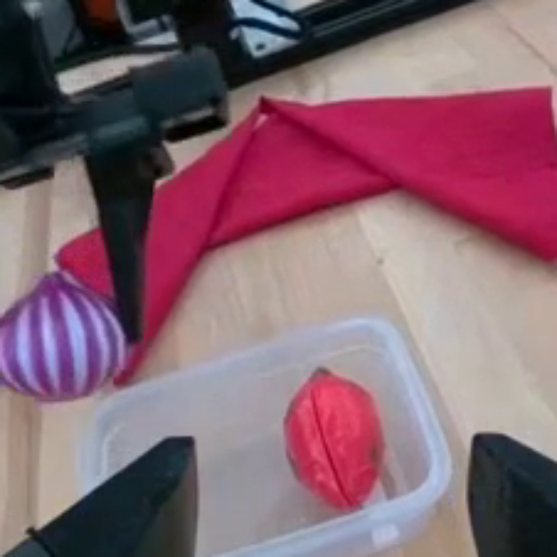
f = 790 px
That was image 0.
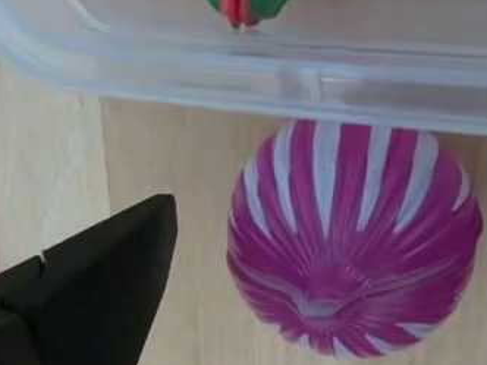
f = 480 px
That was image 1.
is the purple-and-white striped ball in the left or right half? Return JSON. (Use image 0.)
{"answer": "left"}
